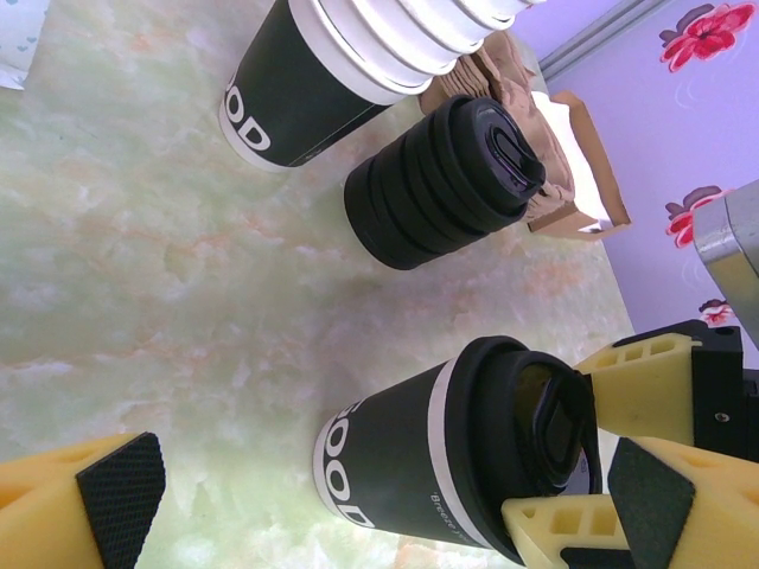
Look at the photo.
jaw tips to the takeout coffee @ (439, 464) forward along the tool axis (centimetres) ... 5.0
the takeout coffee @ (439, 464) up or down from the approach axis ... down
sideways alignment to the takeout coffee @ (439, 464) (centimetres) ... right 2.0
